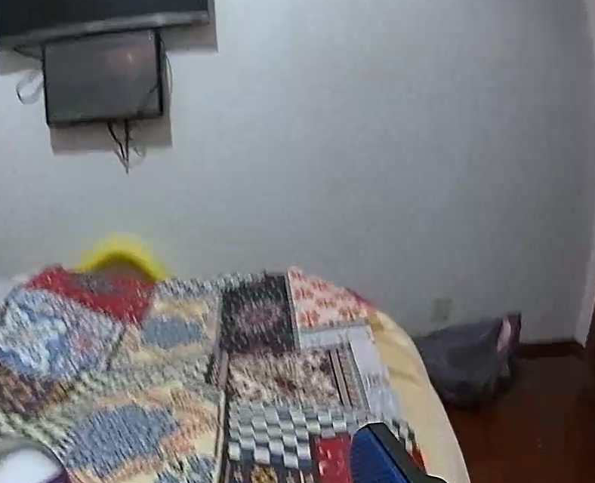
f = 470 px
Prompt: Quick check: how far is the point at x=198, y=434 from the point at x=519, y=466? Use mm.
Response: Around 1348 mm, point to point.

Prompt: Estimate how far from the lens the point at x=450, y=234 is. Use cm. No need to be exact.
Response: Estimated at 175 cm.

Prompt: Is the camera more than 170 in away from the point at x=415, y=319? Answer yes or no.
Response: No.

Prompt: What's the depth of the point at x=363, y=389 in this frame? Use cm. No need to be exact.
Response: 67 cm or so.

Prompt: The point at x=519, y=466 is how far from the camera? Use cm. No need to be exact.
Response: Somewhere near 131 cm.

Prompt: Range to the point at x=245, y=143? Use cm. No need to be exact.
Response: Around 155 cm.

